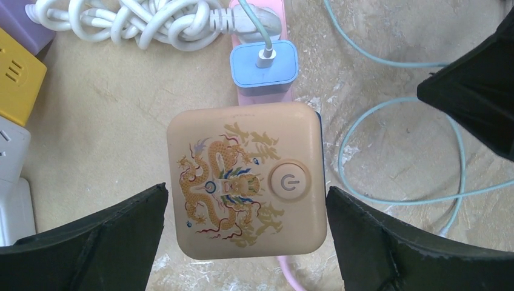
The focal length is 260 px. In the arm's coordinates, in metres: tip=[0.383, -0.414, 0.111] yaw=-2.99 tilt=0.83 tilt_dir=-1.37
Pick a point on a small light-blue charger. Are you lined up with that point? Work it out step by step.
Small light-blue charger: pixel (254, 71)
Going straight down, the gripper lands at: (247, 190)
Error right in the image ≈ 0.003 m
Error up in the image ≈ 0.072 m
Image right, in the arm's axes = (cos(yaw), sin(yaw)) = (cos(-2.99), sin(-2.99)) = (-0.989, -0.151)
Image up, in the arm's axes = (-sin(yaw), cos(yaw)) = (0.151, -0.989)
Move = error right * image right + error up * image up = 0.003 * (-0.989, -0.151) + 0.072 * (0.151, -0.989) = (0.008, -0.072) m
New position = tip + move = (0.383, -0.414) + (0.008, -0.072) = (0.391, -0.486) m
Distance to move = sqrt(0.008^2 + (-0.072)^2) = 0.072 m
Lined up (within 0.02 m)? 0.072 >= 0.02, so no
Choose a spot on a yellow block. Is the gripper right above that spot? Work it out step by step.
Yellow block: pixel (19, 75)
Going straight down, the gripper lands at: (247, 190)
Error right in the image ≈ -0.173 m
Error up in the image ≈ 0.076 m
Image right, in the arm's axes = (cos(yaw), sin(yaw)) = (cos(-2.99), sin(-2.99)) = (-0.989, -0.151)
Image up, in the arm's axes = (-sin(yaw), cos(yaw)) = (0.151, -0.989)
Move = error right * image right + error up * image up = -0.173 * (-0.989, -0.151) + 0.076 * (0.151, -0.989) = (0.183, -0.049) m
New position = tip + move = (0.383, -0.414) + (0.183, -0.049) = (0.566, -0.463) m
Distance to move = sqrt(0.183^2 + (-0.049)^2) = 0.189 m
Lined up (within 0.02 m)? 0.189 >= 0.02, so no
